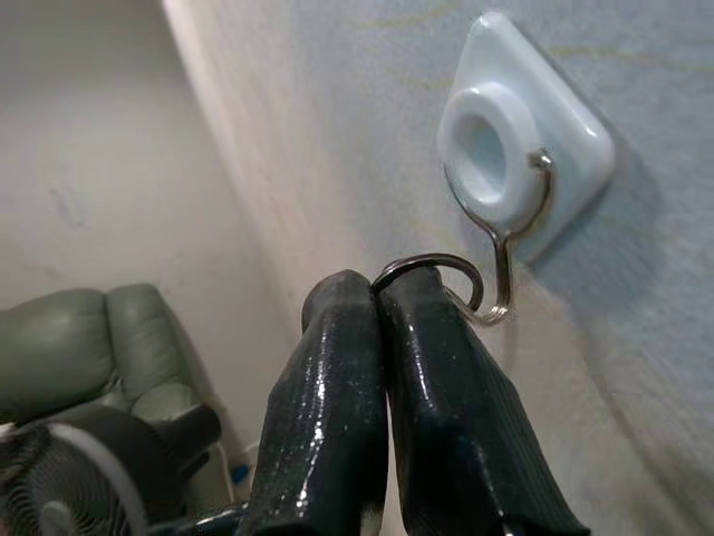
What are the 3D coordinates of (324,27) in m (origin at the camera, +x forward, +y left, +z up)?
(0.205, 0.015, 0.106)

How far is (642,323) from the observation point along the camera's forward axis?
91 millimetres

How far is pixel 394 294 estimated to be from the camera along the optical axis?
89mm

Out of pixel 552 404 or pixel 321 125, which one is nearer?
pixel 552 404

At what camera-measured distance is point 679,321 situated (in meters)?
0.083

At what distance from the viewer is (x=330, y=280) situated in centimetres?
9.4

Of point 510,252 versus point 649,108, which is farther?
point 510,252

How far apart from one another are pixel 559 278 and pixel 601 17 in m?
0.055

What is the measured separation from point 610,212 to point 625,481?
0.239 feet

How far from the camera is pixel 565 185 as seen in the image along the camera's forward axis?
0.294 ft

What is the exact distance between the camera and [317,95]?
0.816ft

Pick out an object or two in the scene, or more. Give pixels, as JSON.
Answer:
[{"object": "wire hook", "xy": [505, 262]}]

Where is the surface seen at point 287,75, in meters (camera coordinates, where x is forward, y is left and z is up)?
(0.293, 0.045, 0.120)

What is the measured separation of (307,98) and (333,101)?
0.049 m

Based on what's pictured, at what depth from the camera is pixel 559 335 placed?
11.6 centimetres

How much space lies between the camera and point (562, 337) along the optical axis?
11.6 cm

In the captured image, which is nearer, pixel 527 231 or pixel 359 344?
pixel 359 344

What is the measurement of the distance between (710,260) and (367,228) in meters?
0.179
